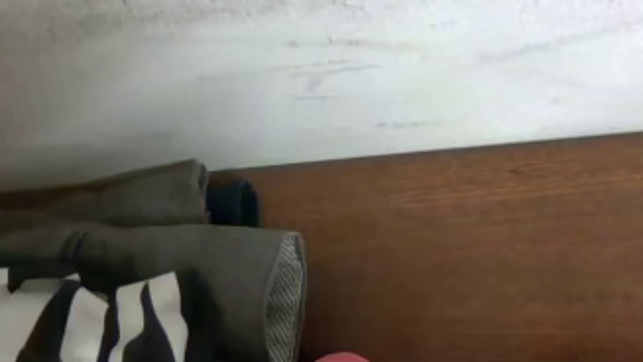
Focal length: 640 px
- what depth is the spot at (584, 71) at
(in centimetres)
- Depth: 27.4 centimetres.
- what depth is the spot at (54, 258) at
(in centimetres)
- Roughly 27.1 centimetres from the viewpoint.
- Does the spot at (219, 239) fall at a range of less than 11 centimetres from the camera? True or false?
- false
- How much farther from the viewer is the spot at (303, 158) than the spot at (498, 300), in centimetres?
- 5.4 centimetres more distance.
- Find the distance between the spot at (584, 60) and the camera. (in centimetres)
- Depth: 26.8 centimetres.
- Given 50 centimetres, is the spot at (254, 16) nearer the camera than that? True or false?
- true
